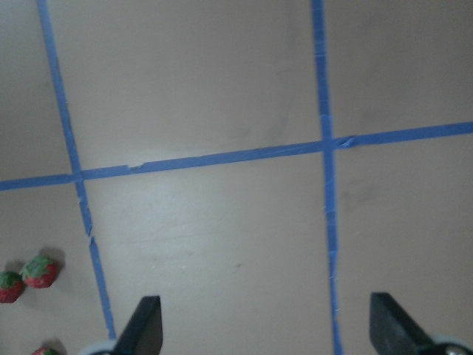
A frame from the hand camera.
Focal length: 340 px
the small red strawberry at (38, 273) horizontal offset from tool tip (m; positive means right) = -0.27
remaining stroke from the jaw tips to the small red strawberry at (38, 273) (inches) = 10
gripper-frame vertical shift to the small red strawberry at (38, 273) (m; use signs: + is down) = 0.09
